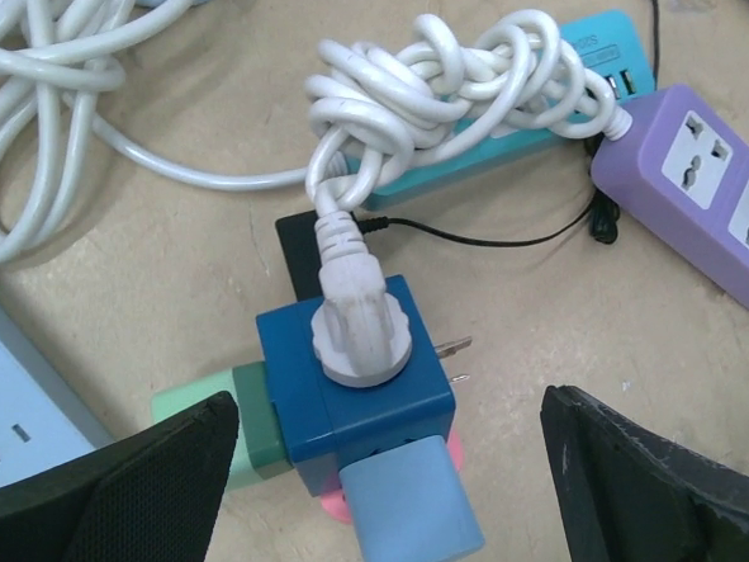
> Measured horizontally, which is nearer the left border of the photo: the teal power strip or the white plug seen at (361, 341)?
The white plug
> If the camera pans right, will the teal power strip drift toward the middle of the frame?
Yes
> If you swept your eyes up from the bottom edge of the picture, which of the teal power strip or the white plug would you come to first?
The white plug
